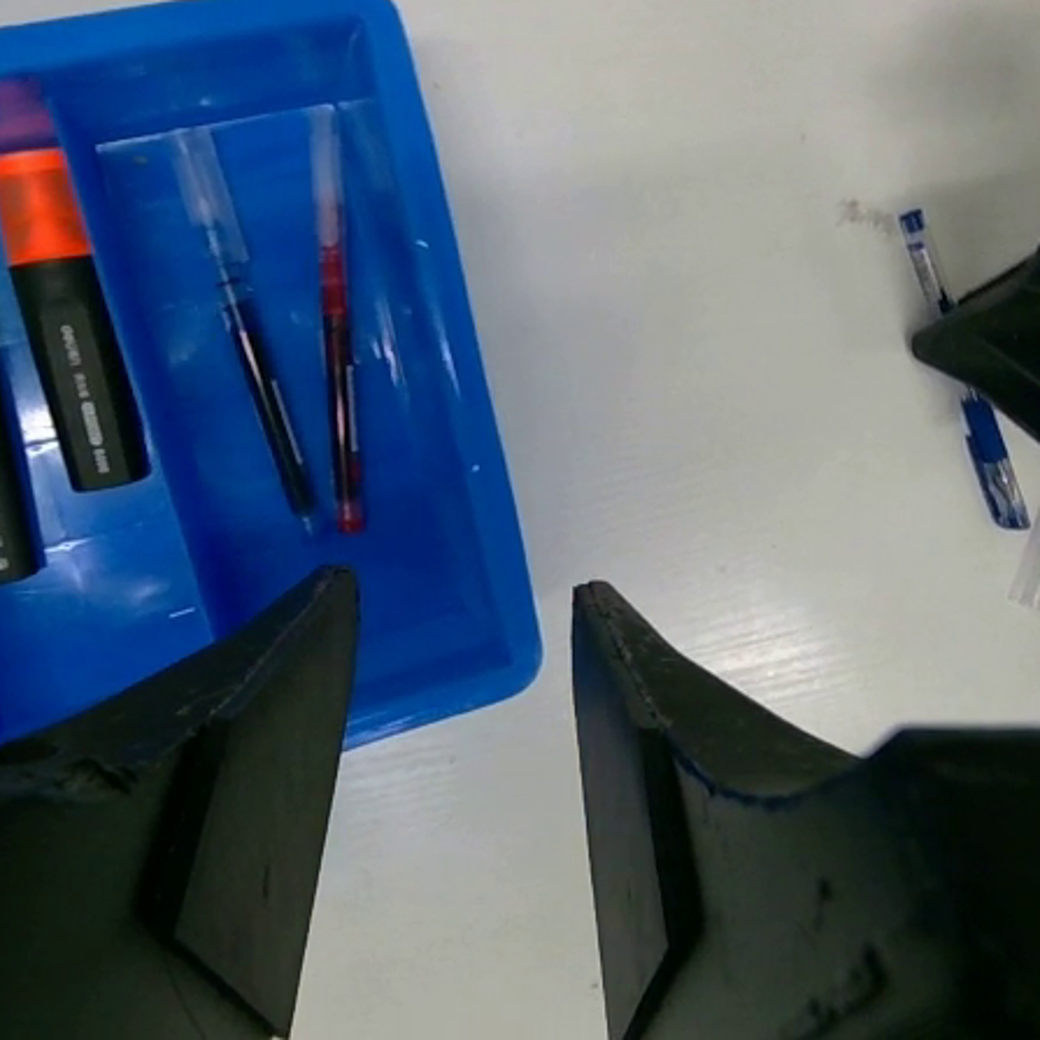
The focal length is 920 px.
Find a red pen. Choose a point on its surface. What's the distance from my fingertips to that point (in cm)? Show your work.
Where the fingertips would meet: pixel (458, 592), depth ≈ 14.9 cm
Red pen: pixel (322, 119), depth ≈ 30.5 cm
Ahead = object depth − fingertip depth = 30.5 − 14.9 = 15.6 cm
Right of the fingertips ≈ -5.2 cm
Down from the fingertips ≈ -14.1 cm
Distance = √(ahead² + right² + down²) = √(15.6² + (-5.2)² + (-14.1)²) = 21.7 cm
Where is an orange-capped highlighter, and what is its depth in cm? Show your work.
Location: (47, 250)
Opposite edges: (19, 152), (114, 485)
Span in the image = √((114 − 19)² + (485 − 152)²) = 346 px
Physical span ≈ 10.4 cm
Distance from the camera = focal length × physical span / span in the image = 920 × 10.4 / 346 = 27.7 cm
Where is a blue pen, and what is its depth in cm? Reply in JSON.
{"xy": [985, 436], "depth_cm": 38.9}
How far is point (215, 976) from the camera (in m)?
0.08
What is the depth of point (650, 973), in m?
0.07
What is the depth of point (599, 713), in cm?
10.4
